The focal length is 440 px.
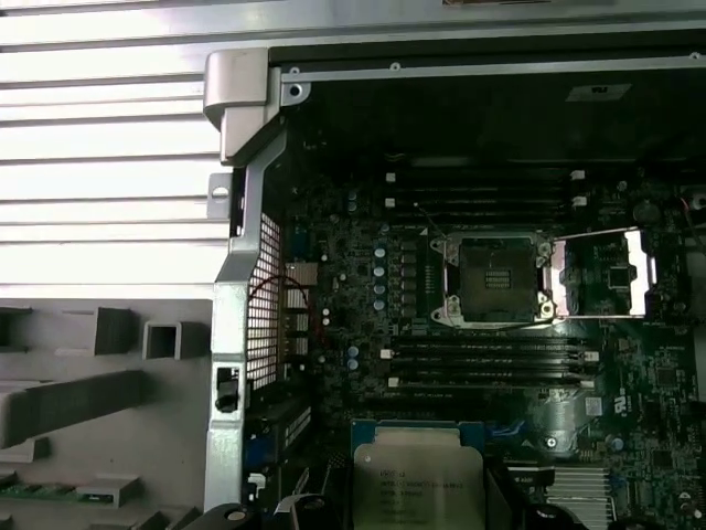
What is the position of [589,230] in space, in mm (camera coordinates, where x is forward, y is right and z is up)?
(332, 182, 31)

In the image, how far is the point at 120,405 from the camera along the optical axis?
1.112 feet

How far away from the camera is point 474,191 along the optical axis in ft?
1.109

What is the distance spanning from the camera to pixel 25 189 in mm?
406

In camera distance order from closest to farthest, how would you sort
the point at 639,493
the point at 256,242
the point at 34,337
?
1. the point at 256,242
2. the point at 639,493
3. the point at 34,337

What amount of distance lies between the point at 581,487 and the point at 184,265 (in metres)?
0.356

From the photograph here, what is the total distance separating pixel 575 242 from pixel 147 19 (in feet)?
1.418

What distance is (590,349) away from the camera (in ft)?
1.056

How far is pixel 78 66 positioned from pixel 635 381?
55.4 cm

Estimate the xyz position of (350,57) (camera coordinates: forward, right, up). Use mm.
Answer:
(209, -1, 103)

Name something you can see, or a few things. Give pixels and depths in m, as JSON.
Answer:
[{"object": "cpu", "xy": [418, 480], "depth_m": 0.140}]

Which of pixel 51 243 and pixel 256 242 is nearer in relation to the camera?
pixel 256 242

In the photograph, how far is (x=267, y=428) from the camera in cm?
22.8

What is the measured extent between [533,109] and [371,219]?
0.472 feet

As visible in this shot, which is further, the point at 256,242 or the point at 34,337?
the point at 34,337

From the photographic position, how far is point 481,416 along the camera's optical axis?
1.061 ft

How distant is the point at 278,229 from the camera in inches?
12.37

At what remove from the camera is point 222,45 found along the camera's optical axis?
40.1 centimetres
